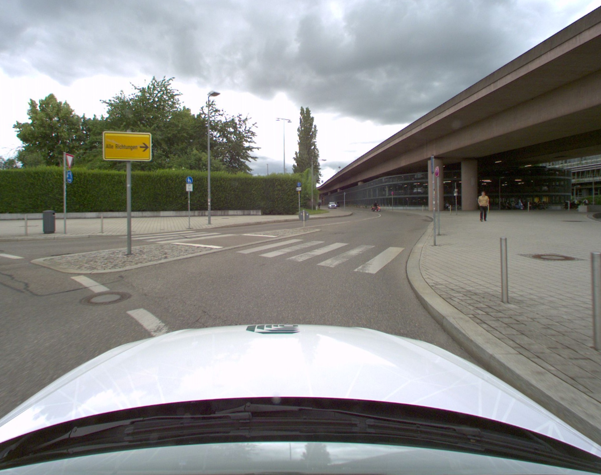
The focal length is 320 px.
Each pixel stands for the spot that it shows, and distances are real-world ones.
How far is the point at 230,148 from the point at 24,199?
1757 cm

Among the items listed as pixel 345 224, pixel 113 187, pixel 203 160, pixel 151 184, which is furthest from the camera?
pixel 203 160

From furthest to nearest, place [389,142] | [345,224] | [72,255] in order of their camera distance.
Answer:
[389,142]
[345,224]
[72,255]

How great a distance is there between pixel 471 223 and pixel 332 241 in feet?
32.0

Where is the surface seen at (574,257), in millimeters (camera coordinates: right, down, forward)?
(6520, 425, 8491)

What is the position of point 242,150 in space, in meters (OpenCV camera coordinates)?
(-6.89, -10.14, 35.91)

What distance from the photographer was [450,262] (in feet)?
26.5

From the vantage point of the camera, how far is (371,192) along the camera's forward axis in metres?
76.6

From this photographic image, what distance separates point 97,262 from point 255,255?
4.13 metres

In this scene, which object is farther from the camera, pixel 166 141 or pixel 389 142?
pixel 389 142

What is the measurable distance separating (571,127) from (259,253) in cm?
3388

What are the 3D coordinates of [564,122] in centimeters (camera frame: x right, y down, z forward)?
(2188, -963, 2822)

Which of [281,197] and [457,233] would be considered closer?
[457,233]

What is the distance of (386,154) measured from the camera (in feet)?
201

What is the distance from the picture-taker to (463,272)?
688cm

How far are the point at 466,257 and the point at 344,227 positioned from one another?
10017 mm

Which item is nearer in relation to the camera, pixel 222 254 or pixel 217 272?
pixel 217 272

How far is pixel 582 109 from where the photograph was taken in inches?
961

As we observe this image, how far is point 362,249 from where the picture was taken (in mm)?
10405

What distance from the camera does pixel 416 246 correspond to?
35.3ft

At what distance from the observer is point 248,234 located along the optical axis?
14.4 metres

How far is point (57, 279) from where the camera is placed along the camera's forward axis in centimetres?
597

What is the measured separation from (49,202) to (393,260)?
26.4m
